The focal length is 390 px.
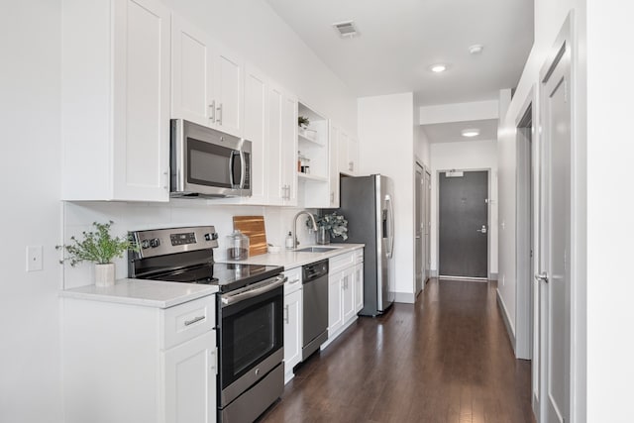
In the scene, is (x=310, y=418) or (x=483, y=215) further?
(x=483, y=215)

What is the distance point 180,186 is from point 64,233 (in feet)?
1.89

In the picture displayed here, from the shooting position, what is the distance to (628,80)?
131 centimetres

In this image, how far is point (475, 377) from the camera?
10.1ft

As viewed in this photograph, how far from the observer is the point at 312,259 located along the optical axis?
10.9ft

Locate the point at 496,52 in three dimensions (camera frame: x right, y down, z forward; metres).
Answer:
(1.92, -1.71, 4.21)

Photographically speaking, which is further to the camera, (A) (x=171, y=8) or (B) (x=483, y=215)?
(B) (x=483, y=215)

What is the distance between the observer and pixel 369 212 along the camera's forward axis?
488 centimetres

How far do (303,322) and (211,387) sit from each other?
1241mm

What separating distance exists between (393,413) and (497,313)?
3.13 meters

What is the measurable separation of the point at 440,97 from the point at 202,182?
4679 millimetres

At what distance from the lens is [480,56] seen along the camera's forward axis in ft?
14.3

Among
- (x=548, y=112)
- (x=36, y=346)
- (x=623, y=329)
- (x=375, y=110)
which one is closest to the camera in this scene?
(x=623, y=329)

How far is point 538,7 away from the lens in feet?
8.37

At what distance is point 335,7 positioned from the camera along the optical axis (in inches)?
130

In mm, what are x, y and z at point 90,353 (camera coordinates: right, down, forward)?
(-1044, 654, 1816)

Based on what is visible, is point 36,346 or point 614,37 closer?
point 614,37

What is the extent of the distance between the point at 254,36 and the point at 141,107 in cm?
159

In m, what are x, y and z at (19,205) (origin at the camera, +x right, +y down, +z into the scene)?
(-1.28, -0.03, 1.69)

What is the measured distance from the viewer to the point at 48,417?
1810 millimetres

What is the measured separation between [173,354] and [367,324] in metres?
3.20

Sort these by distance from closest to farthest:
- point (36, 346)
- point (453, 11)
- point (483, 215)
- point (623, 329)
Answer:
point (623, 329) < point (36, 346) < point (453, 11) < point (483, 215)

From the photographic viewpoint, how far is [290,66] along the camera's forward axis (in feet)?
12.4
